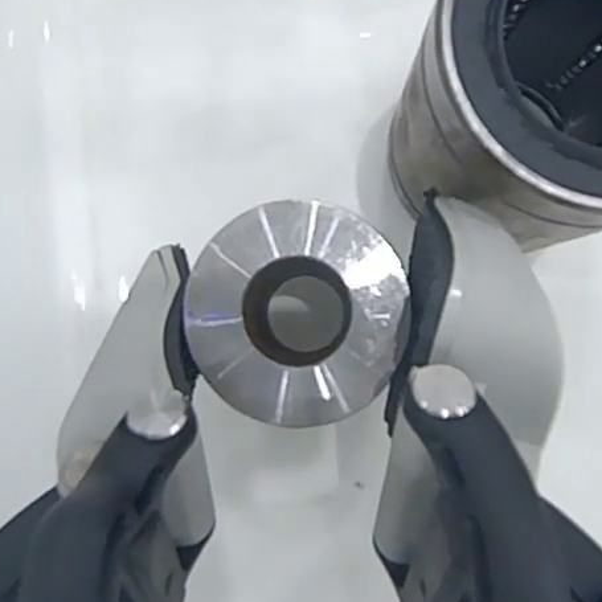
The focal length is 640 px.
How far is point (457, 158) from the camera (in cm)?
9.8
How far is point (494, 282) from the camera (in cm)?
10.2
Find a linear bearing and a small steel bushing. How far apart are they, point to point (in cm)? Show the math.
Linear bearing: at (594, 57), depth ≈ 12.0 cm
Small steel bushing: at (355, 270), depth ≈ 10.6 cm
Offset in the image plane ≈ 6.2 cm
Depth offset = 12.0 - 10.6 = 1.4 cm
Total distance = √(offset in the image plane² + depth offset²) = √(6.2² + 1.4²) = 6.4 cm
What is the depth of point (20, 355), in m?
0.154
